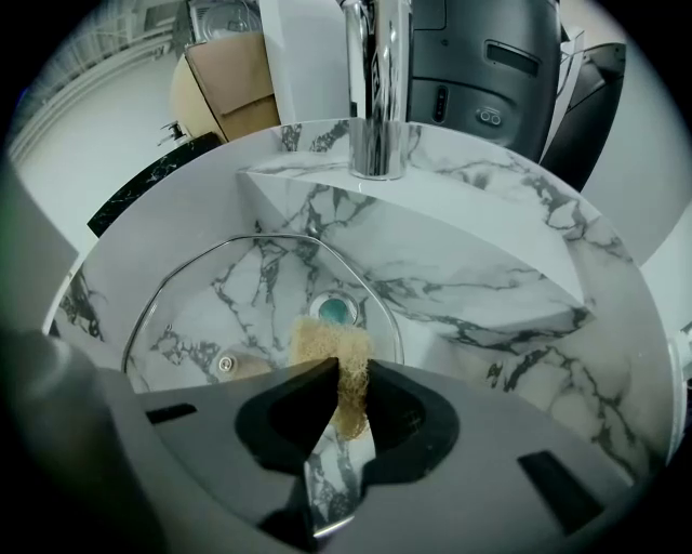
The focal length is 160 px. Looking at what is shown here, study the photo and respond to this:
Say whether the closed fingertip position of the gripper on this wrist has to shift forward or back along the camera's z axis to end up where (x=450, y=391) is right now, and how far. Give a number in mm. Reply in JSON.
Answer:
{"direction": "back", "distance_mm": 49}

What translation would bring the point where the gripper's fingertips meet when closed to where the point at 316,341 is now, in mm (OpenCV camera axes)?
(-15, -9, 2)

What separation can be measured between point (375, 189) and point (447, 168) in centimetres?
7.8

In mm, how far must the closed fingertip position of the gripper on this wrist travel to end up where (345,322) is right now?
76

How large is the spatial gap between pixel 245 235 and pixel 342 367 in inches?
10.24

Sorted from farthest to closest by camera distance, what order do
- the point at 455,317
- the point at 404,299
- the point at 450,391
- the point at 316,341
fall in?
the point at 404,299 > the point at 455,317 > the point at 316,341 > the point at 450,391

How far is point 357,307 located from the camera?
7.61 inches

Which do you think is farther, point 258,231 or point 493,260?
point 258,231

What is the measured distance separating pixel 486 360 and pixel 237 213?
387mm

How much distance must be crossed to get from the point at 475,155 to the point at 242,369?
28.4 centimetres

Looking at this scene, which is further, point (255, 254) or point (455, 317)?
point (255, 254)

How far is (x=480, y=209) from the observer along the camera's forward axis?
9.1 centimetres

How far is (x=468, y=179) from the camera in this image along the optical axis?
11.1 centimetres

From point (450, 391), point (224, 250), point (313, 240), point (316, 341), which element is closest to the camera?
point (450, 391)

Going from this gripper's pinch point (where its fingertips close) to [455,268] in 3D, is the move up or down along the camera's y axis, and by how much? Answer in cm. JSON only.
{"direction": "up", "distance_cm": 5.9}

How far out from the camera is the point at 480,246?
0.250 ft

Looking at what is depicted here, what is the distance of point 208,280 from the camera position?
0.219 meters

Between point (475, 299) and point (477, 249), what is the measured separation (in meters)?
0.044

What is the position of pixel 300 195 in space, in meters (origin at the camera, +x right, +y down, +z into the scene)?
(-0.045, -0.078, 0.141)

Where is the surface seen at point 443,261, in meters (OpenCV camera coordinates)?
(0.064, -0.011, 0.100)

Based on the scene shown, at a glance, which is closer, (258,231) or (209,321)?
(209,321)

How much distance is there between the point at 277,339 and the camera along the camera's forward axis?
172mm

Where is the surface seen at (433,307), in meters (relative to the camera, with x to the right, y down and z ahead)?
(0.078, 0.027, 0.140)

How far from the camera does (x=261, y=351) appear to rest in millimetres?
164

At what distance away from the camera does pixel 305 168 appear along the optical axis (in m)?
0.144

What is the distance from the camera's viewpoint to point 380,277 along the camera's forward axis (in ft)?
0.518

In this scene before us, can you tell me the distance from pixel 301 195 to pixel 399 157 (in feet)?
0.299
